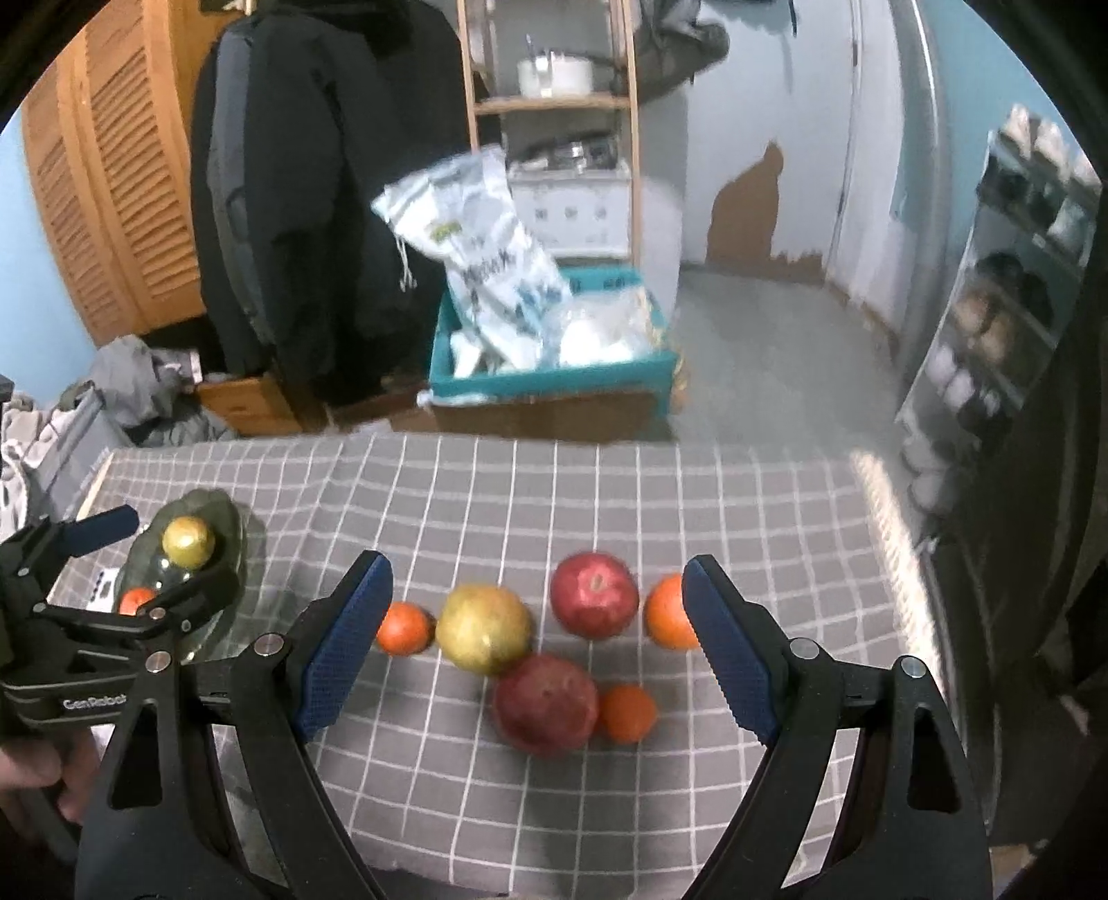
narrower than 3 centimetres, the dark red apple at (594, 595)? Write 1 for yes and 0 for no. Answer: 0
